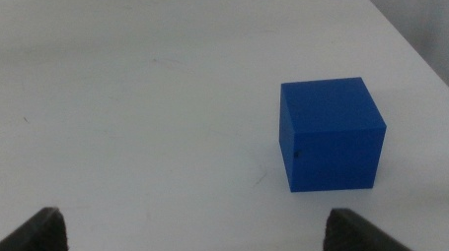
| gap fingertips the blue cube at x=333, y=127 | 6.4 inches |
